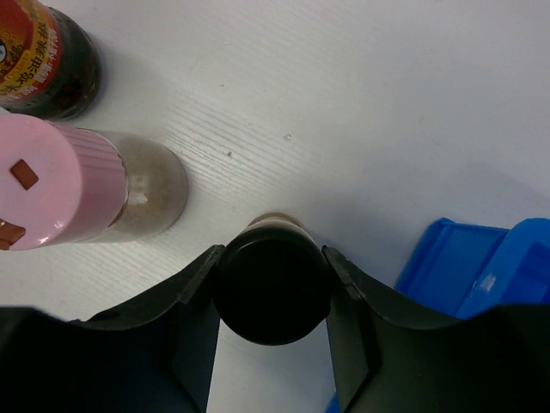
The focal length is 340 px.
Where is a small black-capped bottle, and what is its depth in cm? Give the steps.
Location: (271, 297)
Endpoints: (232, 240), (312, 329)
Apparent span = √((312 - 232)² + (329 - 240)²) = 120 px
Real span ≈ 4.1 cm
Distance = focal length · real span / apparent span = 340 · 4.1 / 120 = 11.6 cm
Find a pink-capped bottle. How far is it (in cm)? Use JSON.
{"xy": [47, 194], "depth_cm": 11.2}
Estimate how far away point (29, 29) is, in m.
0.152
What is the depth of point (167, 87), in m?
0.215
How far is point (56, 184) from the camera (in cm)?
11.2
